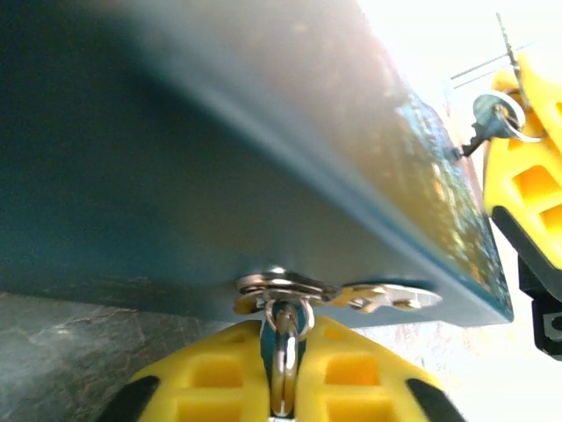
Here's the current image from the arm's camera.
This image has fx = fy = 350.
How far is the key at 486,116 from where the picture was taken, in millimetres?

95 mm.

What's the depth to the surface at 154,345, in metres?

0.089 m.

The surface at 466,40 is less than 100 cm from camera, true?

Yes.

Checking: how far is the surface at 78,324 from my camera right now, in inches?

3.0 in.

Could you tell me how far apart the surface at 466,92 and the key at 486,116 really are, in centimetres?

68.5 cm.

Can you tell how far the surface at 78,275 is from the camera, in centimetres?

6.2 cm.

